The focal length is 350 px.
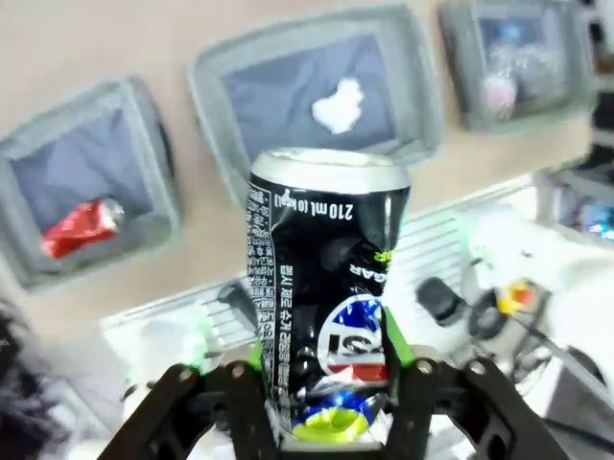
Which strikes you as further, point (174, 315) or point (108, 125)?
point (174, 315)

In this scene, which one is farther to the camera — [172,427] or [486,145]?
[486,145]

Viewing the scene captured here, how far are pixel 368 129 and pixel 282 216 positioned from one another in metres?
0.41

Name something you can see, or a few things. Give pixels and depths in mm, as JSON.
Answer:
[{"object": "dark blue soda can", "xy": [330, 306], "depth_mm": 110}]

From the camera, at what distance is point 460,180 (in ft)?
1.79

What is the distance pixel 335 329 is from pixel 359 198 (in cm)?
4.3

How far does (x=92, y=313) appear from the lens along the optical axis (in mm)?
496

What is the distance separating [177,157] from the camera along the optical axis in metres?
0.44

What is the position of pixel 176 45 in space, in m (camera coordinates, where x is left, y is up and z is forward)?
(0.176, 0.247, 0.384)

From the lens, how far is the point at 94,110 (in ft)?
1.25

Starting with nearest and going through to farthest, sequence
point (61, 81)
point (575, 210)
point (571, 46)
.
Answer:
point (61, 81), point (571, 46), point (575, 210)

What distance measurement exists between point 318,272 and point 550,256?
2.093 feet

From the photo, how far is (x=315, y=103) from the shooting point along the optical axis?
44.3 centimetres

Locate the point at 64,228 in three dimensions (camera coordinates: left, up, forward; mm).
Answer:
(338, 9, 395)

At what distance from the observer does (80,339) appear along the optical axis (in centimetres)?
143.6

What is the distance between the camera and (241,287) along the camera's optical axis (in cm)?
68.6

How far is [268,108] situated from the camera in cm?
43.6

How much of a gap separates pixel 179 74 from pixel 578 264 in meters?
0.71
